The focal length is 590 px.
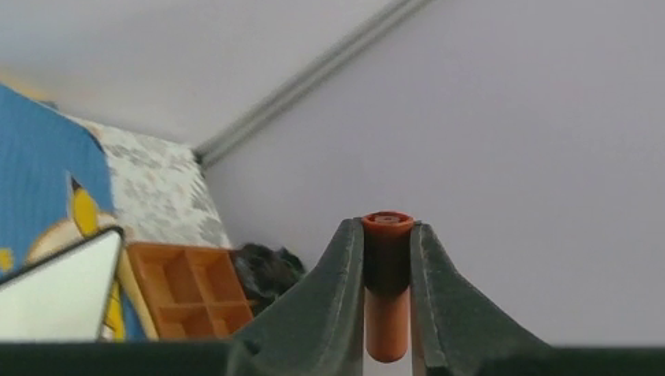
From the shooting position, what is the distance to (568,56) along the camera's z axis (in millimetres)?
842

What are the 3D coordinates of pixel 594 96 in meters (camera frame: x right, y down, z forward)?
(0.384, -0.134, 0.819)

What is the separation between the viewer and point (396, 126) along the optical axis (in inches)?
38.08

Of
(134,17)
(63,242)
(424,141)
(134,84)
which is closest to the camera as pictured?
(63,242)

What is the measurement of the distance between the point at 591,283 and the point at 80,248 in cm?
65.5

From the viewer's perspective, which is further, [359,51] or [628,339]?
[359,51]

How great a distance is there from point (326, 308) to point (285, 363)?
22 mm

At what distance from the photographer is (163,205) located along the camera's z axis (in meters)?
0.916

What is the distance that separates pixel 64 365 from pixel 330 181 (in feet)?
3.211

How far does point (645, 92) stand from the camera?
2.571 feet

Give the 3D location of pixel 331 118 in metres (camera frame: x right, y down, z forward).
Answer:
(0.001, -0.121, 1.023)

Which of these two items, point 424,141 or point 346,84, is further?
point 346,84

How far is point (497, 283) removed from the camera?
86.6cm

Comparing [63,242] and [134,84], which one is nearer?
[63,242]

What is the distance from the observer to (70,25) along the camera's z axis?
727mm

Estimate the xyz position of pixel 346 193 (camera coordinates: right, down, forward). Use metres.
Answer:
(0.026, 0.008, 0.999)

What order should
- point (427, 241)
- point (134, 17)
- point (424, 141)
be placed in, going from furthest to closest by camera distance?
point (424, 141)
point (134, 17)
point (427, 241)

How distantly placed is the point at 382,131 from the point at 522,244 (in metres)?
0.293

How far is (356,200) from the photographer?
0.989m

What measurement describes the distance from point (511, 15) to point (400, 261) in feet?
2.787

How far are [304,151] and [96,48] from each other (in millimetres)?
383

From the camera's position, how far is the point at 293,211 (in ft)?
3.415

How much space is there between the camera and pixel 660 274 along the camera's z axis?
757 mm
